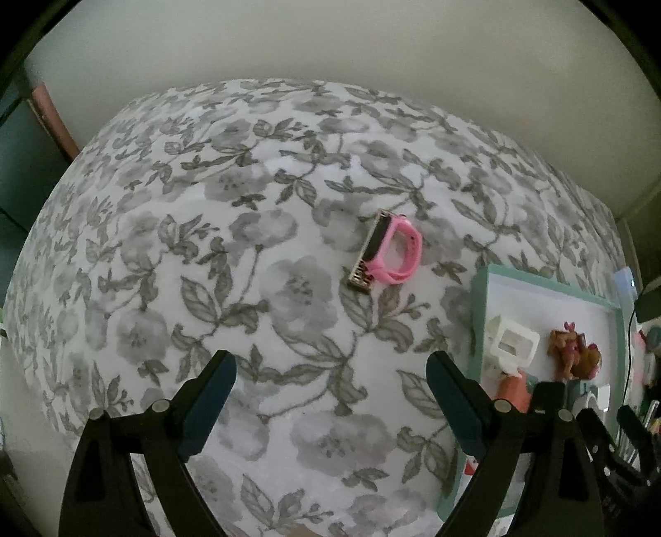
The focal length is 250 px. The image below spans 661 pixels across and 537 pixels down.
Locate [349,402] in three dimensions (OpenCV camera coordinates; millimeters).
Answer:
(15, 93, 183)

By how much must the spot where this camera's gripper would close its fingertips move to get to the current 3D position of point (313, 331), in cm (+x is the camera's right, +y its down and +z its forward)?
(-1.3, 0.4, 7.2)

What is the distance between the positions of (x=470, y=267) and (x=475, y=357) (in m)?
0.092

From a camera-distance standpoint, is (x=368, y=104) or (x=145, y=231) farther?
(x=368, y=104)

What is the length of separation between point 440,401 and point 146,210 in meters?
0.345

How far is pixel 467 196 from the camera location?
0.251 metres

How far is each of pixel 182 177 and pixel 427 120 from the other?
1.187 feet

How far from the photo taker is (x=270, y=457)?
16.5 centimetres

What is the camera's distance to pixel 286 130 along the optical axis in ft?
0.965

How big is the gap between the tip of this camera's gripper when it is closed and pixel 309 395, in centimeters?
7.7

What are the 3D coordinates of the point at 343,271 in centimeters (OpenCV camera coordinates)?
(1.2, -1.1, 22.2)

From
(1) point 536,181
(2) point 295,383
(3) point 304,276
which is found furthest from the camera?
(1) point 536,181

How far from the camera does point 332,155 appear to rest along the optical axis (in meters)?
0.266

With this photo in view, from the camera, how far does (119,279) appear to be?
216 mm

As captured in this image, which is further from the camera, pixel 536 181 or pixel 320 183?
pixel 536 181

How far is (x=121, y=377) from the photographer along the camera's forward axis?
0.179 meters

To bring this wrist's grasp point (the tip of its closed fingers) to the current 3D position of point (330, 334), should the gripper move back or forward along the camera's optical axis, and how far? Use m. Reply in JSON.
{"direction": "forward", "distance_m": 0.072}

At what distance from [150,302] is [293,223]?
0.166 meters

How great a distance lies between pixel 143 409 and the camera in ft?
0.558

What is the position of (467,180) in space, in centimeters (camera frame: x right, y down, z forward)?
(16.6, -12.4, 25.5)

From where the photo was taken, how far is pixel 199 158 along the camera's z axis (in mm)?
280

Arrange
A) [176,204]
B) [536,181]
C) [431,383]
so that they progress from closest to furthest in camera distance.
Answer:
[431,383] → [176,204] → [536,181]

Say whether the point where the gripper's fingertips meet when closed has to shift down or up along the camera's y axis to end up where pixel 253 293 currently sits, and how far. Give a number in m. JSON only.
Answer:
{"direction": "up", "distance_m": 0.026}

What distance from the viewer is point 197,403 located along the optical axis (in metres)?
0.073

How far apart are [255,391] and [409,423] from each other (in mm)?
127

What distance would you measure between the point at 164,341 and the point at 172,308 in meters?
0.033
